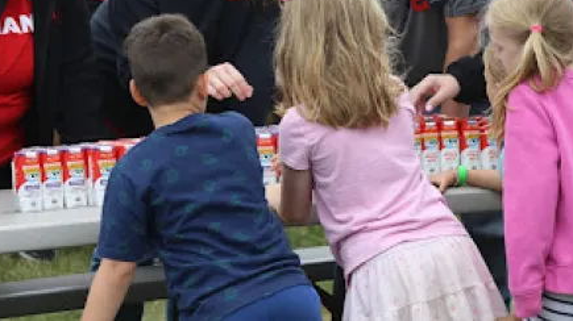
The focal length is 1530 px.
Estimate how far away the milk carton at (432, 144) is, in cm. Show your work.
Opposite edges: (431, 115), (431, 173)
Physical span ≈ 15.3 cm
Span in the image = 173 - 115 = 58 px
Distance = focal length * physical span / span in the image = 1530 * 15.3 / 58 = 403.6 cm
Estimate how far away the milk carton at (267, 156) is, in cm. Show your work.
Opposite edges: (265, 126), (271, 183)
Physical span ≈ 14.5 cm
Span in the image = sqrt((271 - 265)^2 + (183 - 126)^2) = 57 px
Distance = focal length * physical span / span in the image = 1530 * 14.5 / 57 = 389.2 cm
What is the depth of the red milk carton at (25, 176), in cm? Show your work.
Opposite edges: (26, 148), (28, 212)
Physical span ≈ 15.3 cm
Span in the image = sqrt((28 - 26)^2 + (212 - 148)^2) = 64 px
Distance = focal length * physical span / span in the image = 1530 * 15.3 / 64 = 365.8 cm
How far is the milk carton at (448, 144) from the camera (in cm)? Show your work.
Opposite edges: (449, 118), (449, 169)
Physical span ≈ 13.7 cm
Span in the image = 169 - 118 = 51 px
Distance = focal length * physical span / span in the image = 1530 * 13.7 / 51 = 411.0 cm
